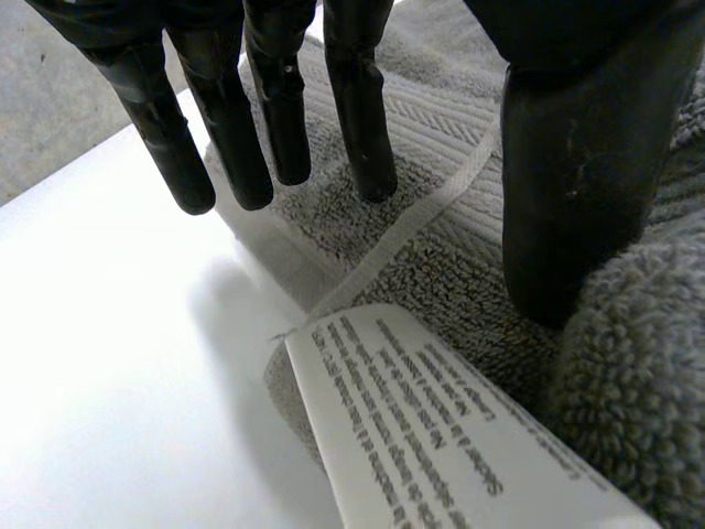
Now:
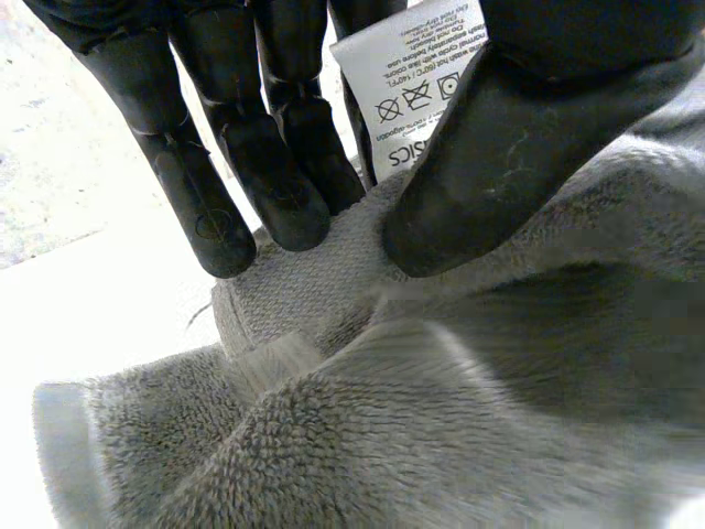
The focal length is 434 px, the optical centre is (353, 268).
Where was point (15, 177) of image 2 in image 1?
[61, 70]
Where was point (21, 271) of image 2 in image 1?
[90, 158]
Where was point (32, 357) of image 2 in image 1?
[129, 210]
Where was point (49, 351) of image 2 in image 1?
[140, 204]
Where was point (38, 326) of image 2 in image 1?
[123, 190]
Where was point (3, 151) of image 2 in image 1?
[43, 44]
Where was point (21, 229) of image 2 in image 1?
[78, 121]
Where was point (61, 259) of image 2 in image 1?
[119, 142]
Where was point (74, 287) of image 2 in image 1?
[140, 159]
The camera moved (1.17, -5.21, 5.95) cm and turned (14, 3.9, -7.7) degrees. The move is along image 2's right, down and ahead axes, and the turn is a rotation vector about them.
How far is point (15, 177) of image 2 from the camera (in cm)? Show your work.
In image 1: (61, 70)
Lens distortion: small
With the camera's turn undone = (61, 70) rotated by (-14, -3.9, 7.7) degrees = (66, 145)
Disparity in x = 66 - 15 = 51 px
Pixels from centre = 66 - 353 = -287 px
Depth = (focal length · move right - pixels from centre · move ahead) / disparity = (434 · 1.17 - (-287) · 5.95) / 51 = (507.78 - (-1707.65)) / 51 = 2215.43 / 51 = 43.4 cm
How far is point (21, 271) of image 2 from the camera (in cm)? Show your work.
In image 1: (90, 158)
Lens distortion: small
With the camera's turn undone = (90, 158) rotated by (-14, -3.9, 7.7) degrees = (70, 228)
Disparity in x = 70 - 21 = 49 px
Pixels from centre = 70 - 353 = -283 px
Depth = (focal length · move right - pixels from centre · move ahead) / disparity = (434 · 1.17 - (-283) · 5.95) / 49 = (507.78 - (-1683.85)) / 49 = 2191.63 / 49 = 44.7 cm
